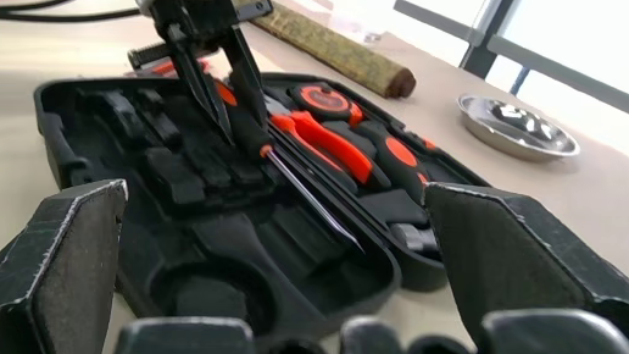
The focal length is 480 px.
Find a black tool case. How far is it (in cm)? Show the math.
Pixel: (223, 239)
Edge pixels: (44, 140), (377, 308)
Apparent span = sqrt((377 - 44)^2 + (308 - 140)^2) = 373 px
Real span: about 19.6 cm
Distance from the camera = focal length * real span / apparent span = 480 * 19.6 / 373 = 25.2 cm
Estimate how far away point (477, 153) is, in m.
0.501
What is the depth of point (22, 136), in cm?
31.8
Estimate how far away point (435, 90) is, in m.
0.647
